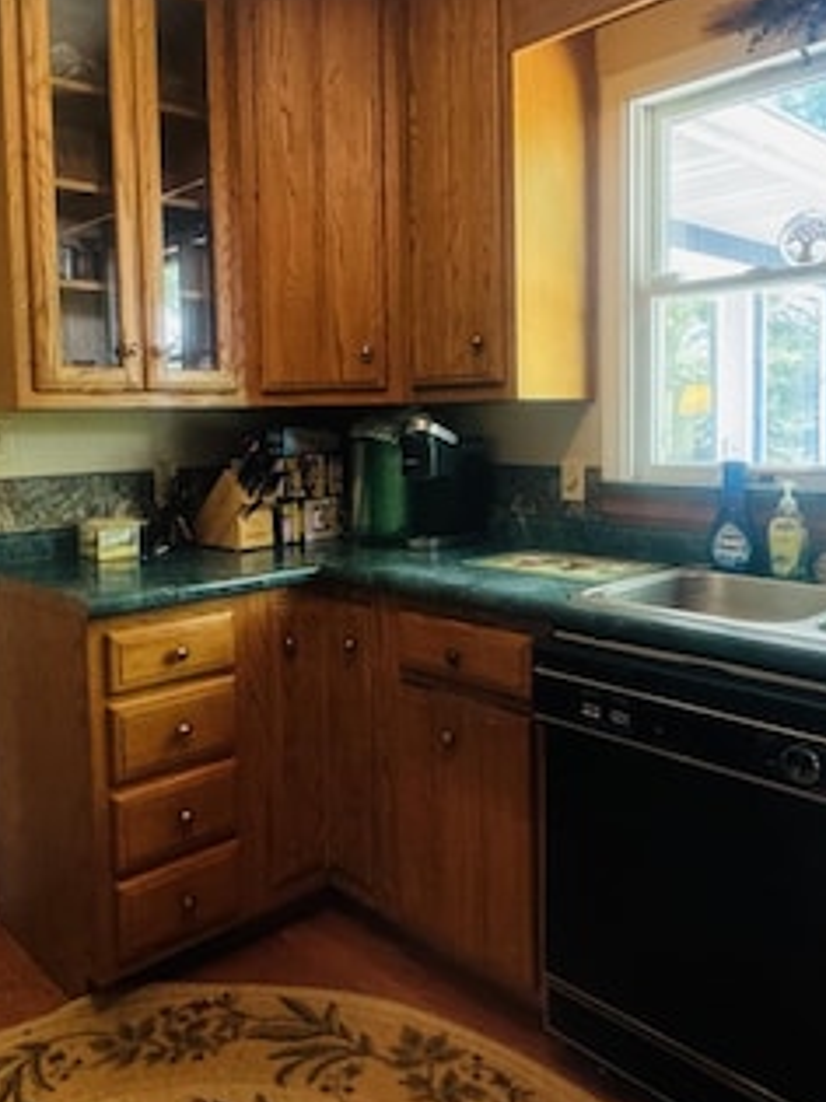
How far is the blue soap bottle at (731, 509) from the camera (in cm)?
203.7
